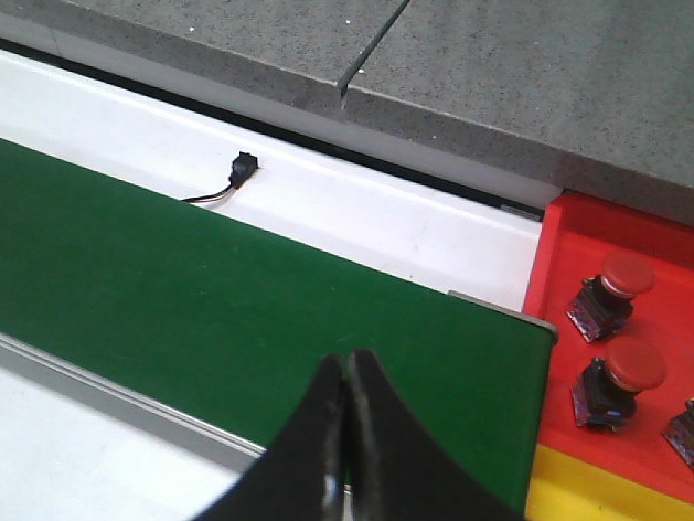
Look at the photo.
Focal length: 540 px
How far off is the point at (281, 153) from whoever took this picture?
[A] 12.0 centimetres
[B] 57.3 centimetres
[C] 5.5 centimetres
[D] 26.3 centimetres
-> [B]
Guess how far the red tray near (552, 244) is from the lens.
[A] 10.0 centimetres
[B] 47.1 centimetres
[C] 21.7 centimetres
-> [B]
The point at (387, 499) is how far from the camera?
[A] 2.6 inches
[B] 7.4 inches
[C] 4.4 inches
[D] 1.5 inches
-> [A]
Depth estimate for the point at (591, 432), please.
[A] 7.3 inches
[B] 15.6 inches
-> [B]
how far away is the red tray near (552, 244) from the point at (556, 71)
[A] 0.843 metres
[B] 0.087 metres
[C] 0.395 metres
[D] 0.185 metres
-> [D]
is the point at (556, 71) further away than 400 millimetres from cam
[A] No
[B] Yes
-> [B]
